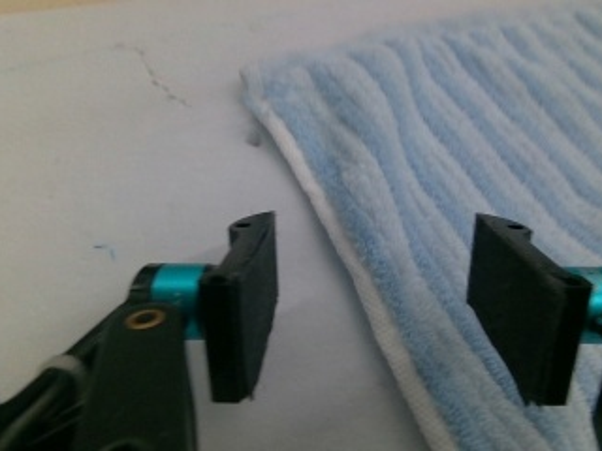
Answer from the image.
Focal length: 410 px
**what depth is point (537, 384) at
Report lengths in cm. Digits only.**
7

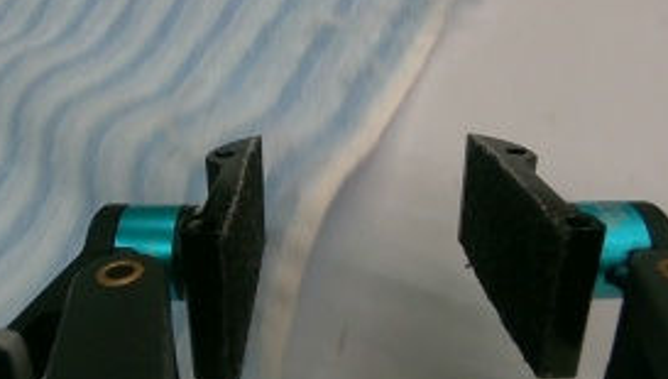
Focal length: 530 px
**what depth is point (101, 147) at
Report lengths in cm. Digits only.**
15

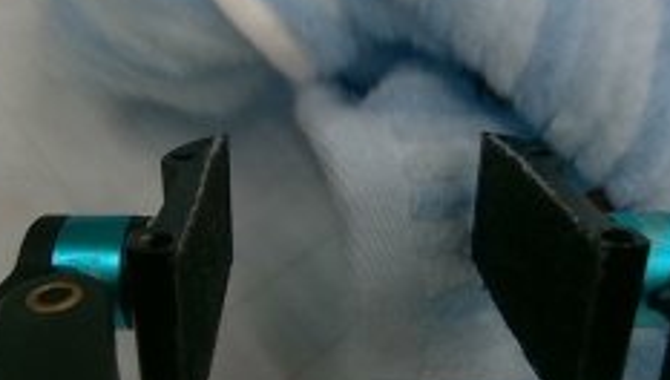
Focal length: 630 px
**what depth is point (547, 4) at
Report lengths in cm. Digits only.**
13

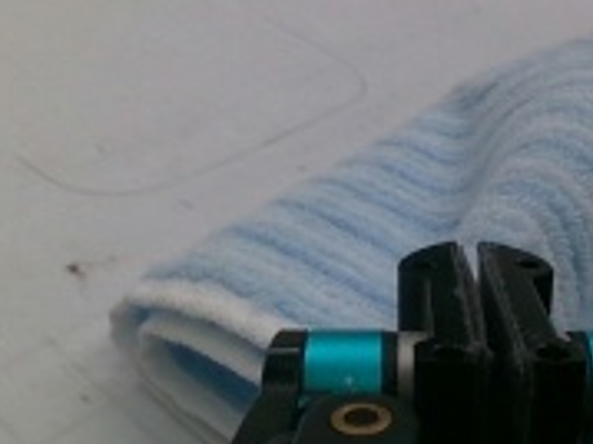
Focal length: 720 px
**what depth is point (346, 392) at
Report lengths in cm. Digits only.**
8

